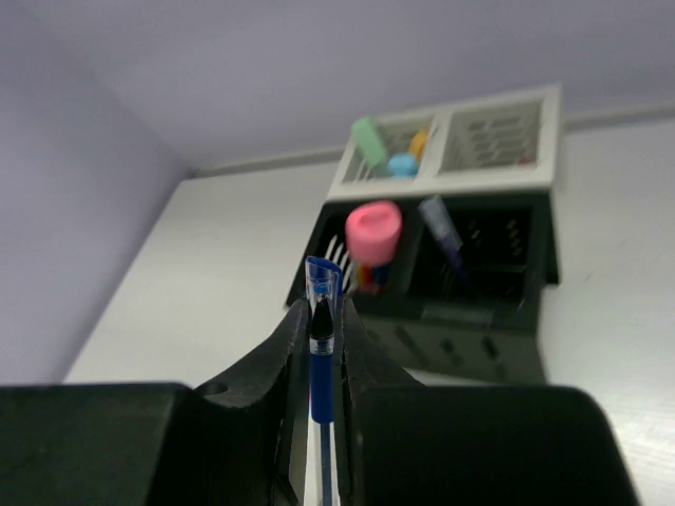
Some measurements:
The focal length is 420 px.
Point (465, 383) — depth? Answer in cm.
Answer:
In this image, the depth of point (465, 383) is roughly 36.0 cm.
What is the distance between point (164, 264) and point (247, 392), measured point to point? Answer in cm.
Answer:
The direct distance between point (164, 264) and point (247, 392) works out to 66.8 cm.
Depth to point (269, 103), please. Answer in cm.
Answer:
Measured from the camera, point (269, 103) is 62.9 cm away.
